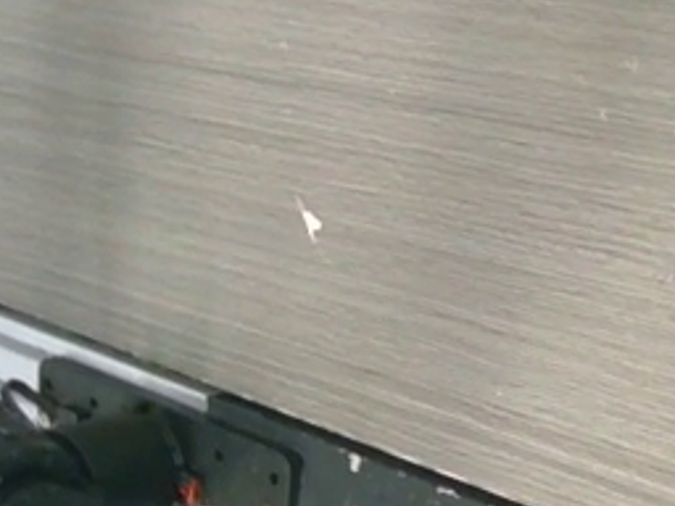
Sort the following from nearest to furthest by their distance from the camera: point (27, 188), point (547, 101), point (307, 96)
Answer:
point (547, 101) < point (307, 96) < point (27, 188)

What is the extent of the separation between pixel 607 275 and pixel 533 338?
0.047 m

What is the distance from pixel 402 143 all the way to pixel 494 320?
9.0 centimetres

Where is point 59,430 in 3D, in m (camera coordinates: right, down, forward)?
(-0.134, 0.090, 0.602)

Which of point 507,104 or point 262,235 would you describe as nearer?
point 507,104

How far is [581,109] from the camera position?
0.464m

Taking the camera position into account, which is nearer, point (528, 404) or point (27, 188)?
point (528, 404)

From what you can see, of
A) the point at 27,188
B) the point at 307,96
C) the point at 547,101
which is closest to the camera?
the point at 547,101

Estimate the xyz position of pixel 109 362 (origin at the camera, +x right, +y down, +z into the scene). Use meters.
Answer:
(-0.124, 0.063, 0.681)

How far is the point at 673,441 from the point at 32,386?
423 millimetres

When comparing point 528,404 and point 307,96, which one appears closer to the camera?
point 528,404

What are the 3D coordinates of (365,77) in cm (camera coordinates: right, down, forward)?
(1.5, -7.8, 53.9)

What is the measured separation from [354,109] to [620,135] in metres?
0.139

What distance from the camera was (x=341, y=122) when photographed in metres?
0.551

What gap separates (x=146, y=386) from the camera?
65.7 centimetres

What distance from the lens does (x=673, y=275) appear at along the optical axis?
1.449ft

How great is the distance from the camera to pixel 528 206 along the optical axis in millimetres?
485

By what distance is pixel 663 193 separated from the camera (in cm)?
44.2

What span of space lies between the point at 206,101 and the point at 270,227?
0.237ft

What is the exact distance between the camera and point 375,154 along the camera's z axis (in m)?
0.540

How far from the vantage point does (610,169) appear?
1.500 feet

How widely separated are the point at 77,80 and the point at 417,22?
234mm

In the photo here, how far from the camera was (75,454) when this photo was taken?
582 mm
